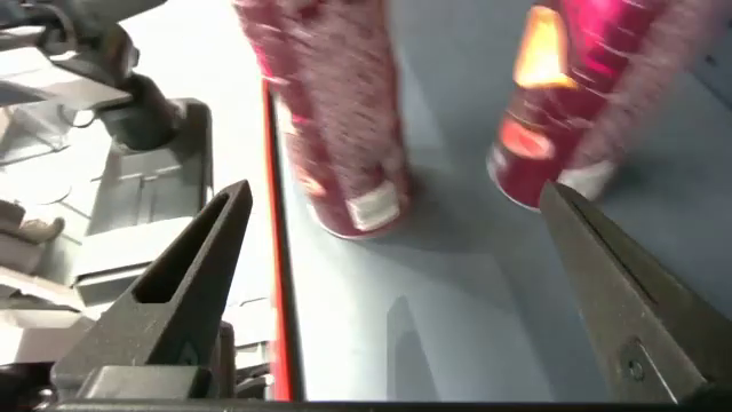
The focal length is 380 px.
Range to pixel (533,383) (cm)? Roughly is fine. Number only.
17

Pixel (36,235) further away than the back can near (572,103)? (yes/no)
yes

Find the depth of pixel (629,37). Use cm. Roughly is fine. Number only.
13

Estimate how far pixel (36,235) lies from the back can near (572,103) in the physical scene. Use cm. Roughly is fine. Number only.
177

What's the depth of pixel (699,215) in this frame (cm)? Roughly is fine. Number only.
20

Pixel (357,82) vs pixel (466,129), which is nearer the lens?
pixel (357,82)

